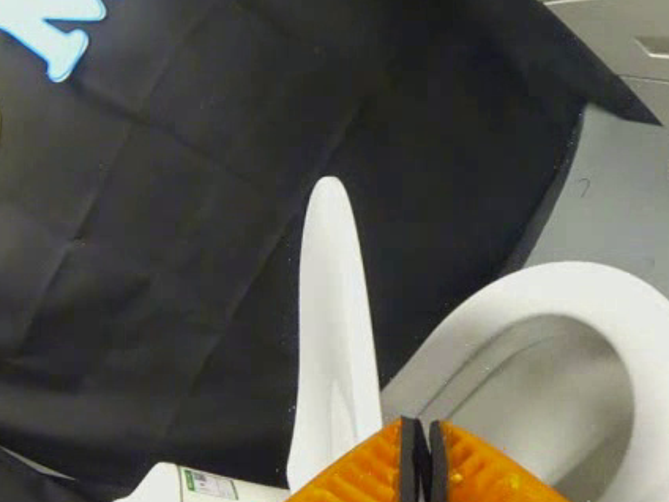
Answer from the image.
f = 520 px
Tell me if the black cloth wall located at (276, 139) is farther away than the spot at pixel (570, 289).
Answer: Yes
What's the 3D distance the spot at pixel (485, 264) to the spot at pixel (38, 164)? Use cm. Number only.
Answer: 103.1
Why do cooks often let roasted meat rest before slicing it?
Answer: Resting helps the meat keep more of its juices when it is cut.
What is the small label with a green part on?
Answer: the white object at the bottom left
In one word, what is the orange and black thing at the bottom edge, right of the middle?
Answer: gripper
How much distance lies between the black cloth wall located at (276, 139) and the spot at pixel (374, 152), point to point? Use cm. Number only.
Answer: 20.8
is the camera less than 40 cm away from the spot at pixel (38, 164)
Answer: No
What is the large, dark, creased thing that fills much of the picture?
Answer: a black cloth or sheet
